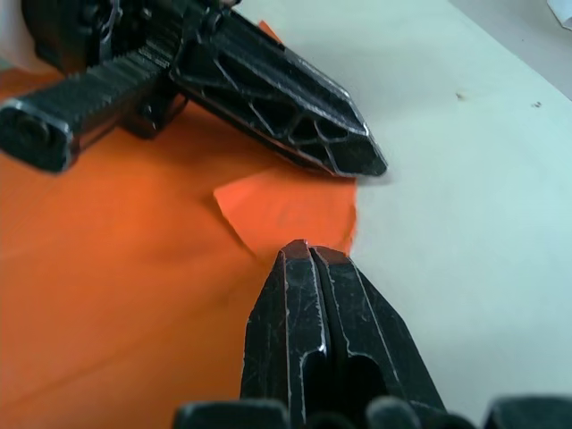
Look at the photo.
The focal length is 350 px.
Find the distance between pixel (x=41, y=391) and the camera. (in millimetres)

83 mm

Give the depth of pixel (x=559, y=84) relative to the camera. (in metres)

0.186 m

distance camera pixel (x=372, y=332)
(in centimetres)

6.3 cm

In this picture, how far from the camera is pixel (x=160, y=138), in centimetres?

12.6 cm

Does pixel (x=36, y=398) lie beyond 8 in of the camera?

no

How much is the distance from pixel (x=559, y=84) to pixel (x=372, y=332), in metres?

0.202 m

